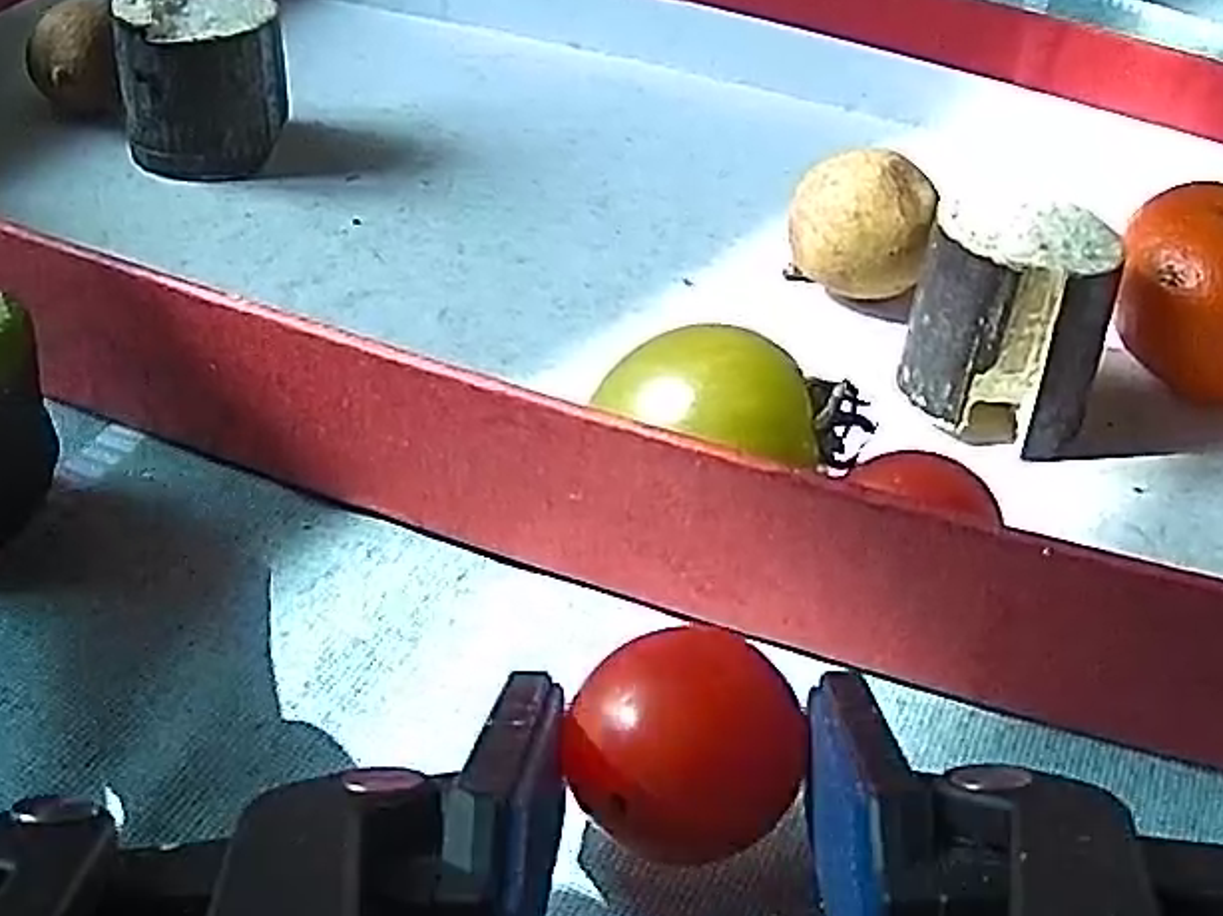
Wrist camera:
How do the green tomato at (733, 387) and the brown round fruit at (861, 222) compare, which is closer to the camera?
the green tomato

